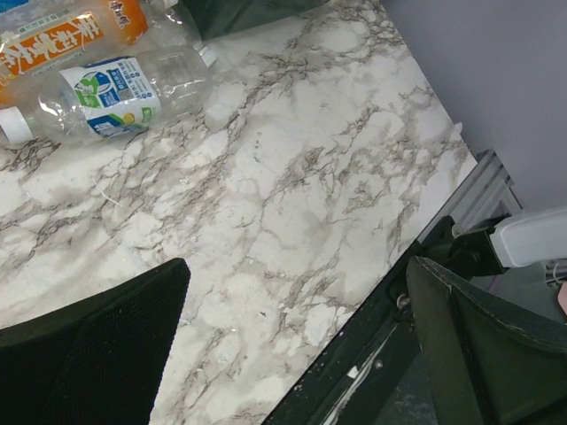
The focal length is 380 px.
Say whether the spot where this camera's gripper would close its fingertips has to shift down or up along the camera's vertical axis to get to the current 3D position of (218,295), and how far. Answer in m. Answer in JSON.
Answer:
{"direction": "down", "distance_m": 0.076}

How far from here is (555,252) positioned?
41.3 centimetres

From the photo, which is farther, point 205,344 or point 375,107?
point 375,107

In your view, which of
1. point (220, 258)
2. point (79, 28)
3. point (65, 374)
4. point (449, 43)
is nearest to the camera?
point (65, 374)

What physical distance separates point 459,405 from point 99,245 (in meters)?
0.388

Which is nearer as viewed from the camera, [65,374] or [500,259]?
[65,374]

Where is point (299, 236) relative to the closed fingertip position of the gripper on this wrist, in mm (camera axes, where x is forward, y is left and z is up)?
(365, -16, -12)

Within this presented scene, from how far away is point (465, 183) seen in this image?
0.694 m

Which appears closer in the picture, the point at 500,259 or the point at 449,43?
the point at 500,259

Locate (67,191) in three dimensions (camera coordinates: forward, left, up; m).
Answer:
(0.402, 0.216, 0.021)

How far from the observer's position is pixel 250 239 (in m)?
0.481

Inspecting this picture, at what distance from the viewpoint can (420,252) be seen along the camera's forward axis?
60.7 centimetres

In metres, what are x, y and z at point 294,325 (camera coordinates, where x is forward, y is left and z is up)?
(0.486, -0.015, -0.143)

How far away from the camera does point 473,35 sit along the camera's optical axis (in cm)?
64.5

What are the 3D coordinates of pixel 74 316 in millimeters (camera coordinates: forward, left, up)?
(91, 48, -24)

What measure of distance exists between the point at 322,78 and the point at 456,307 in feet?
1.768

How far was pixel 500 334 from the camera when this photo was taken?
0.245 ft

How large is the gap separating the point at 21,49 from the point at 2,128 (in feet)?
0.230

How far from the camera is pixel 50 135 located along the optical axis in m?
0.373

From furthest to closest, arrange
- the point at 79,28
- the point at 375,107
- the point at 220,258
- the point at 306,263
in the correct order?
1. the point at 375,107
2. the point at 306,263
3. the point at 220,258
4. the point at 79,28

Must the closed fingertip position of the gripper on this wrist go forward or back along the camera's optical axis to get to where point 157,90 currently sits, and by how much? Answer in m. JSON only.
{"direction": "forward", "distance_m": 0.249}

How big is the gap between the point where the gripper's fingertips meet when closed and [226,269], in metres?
0.323

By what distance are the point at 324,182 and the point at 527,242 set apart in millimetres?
271

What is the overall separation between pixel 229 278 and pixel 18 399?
396 millimetres

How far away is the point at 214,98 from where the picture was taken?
49.6 centimetres

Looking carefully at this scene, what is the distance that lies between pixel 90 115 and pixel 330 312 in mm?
359

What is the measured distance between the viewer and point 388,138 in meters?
0.625
